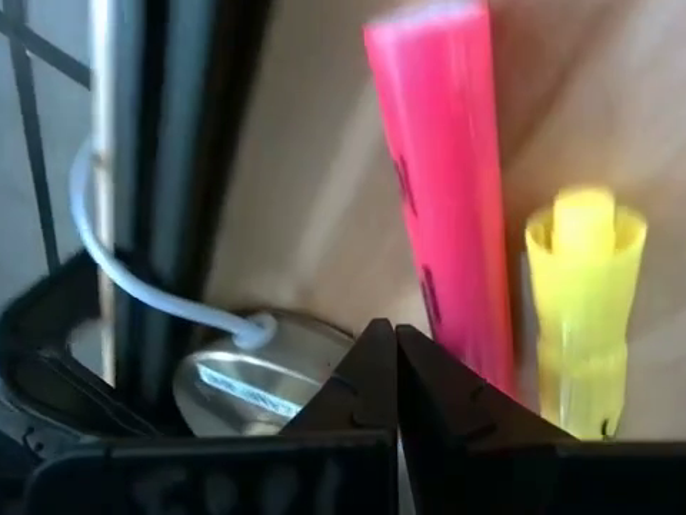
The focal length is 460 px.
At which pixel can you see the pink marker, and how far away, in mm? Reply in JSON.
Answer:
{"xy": [446, 200], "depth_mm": 78}

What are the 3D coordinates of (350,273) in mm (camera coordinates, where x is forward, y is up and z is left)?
(116, -4, -2)

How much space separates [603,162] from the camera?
2.96 inches

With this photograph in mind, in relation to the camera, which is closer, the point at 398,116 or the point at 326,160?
the point at 398,116

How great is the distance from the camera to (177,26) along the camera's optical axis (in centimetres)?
8.0

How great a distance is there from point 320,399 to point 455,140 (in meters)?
0.045

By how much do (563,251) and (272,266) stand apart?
2.98 inches

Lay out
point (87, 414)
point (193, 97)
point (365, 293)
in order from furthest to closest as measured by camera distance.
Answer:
1. point (87, 414)
2. point (365, 293)
3. point (193, 97)

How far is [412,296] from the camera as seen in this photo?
0.112m

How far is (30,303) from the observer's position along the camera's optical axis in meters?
0.184

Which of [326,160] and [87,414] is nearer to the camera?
[326,160]

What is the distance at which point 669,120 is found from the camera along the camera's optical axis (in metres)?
0.068

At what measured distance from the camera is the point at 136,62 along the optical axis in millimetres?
85

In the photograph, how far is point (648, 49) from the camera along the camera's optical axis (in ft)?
0.210

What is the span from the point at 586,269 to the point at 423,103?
3.8 cm

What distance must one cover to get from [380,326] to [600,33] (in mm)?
66

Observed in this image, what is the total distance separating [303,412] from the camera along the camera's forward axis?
65 millimetres

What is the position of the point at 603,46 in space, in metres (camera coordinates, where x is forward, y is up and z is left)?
(0.066, 0.031, -0.038)
